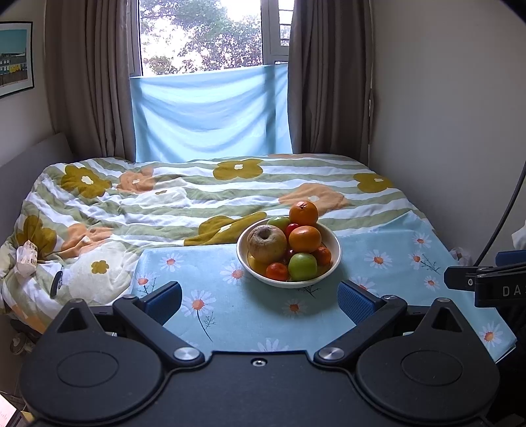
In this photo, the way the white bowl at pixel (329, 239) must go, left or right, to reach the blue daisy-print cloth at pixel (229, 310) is left.
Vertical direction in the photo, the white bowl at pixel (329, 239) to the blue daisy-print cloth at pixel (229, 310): down.
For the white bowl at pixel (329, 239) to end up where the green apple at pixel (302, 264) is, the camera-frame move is 0.073 meters to the left, 0.037 meters down and 0.090 meters back.
